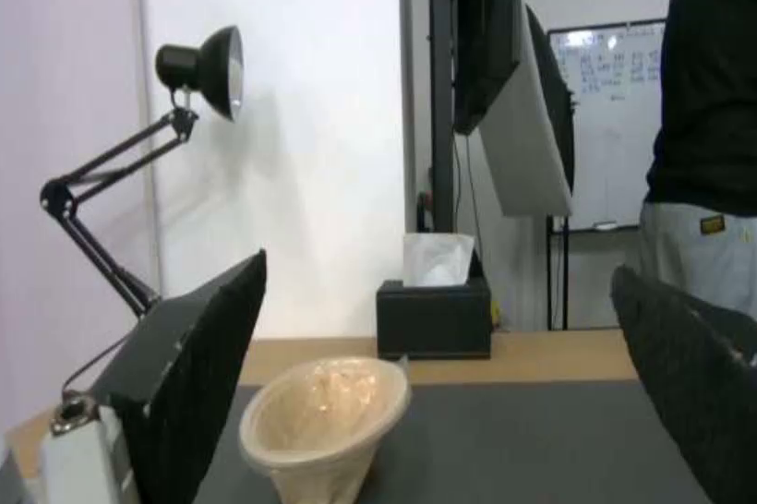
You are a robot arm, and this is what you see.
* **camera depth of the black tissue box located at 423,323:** 0.781m
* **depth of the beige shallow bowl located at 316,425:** 0.493m
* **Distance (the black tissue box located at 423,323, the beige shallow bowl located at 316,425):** 0.323m
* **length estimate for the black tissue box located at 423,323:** 0.194m
